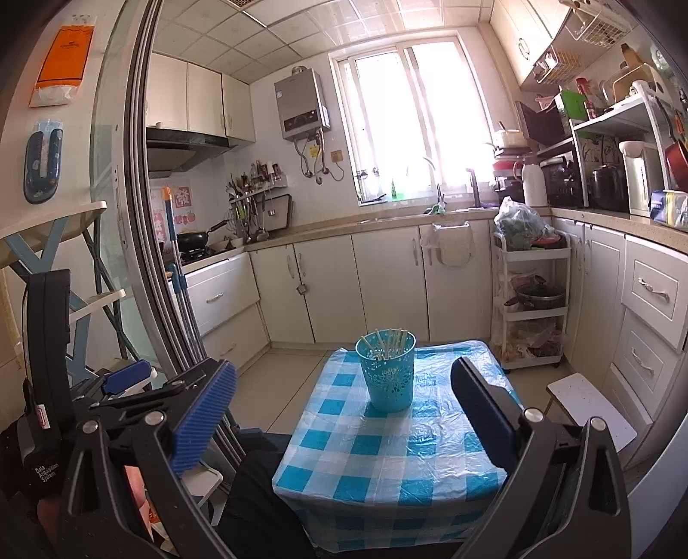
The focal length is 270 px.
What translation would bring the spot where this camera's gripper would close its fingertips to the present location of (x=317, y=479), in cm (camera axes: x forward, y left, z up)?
(25.6, 4.7, -30.9)

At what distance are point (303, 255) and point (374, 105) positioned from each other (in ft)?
4.341

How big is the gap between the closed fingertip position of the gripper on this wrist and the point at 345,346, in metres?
1.571

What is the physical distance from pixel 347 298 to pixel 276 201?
104.2 centimetres

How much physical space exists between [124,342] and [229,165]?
2043mm

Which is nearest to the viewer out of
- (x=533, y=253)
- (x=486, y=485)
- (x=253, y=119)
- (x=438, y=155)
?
(x=486, y=485)

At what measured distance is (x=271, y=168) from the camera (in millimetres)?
1904

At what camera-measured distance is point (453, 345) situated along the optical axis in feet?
2.429

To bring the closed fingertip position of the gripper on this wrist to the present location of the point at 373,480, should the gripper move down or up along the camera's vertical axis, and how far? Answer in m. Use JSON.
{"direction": "down", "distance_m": 0.296}

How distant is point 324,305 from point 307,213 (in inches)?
32.39

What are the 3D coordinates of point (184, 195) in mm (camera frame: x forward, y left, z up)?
(1728, 1258, 730)

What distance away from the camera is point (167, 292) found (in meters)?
0.498

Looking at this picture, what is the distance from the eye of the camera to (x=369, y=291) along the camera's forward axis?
1.483 meters

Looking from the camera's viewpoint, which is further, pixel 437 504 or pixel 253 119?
pixel 253 119

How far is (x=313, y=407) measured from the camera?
602 mm

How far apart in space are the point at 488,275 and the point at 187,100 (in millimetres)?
2191

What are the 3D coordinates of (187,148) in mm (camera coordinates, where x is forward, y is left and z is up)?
(1295, 993, 891)

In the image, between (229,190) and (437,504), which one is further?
(229,190)

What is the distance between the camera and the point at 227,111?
5.246 ft

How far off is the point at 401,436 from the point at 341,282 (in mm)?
1116

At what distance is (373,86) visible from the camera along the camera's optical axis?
1639 millimetres

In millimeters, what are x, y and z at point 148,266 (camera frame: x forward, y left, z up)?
(448, 411, 45)

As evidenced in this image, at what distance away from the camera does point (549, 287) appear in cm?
97.7

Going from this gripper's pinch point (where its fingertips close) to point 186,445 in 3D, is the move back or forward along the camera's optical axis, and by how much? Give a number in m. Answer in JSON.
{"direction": "back", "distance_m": 0.065}

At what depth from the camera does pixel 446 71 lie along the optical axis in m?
1.404

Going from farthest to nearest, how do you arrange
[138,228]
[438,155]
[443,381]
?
[438,155] > [443,381] > [138,228]

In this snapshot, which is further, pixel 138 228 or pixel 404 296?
pixel 404 296
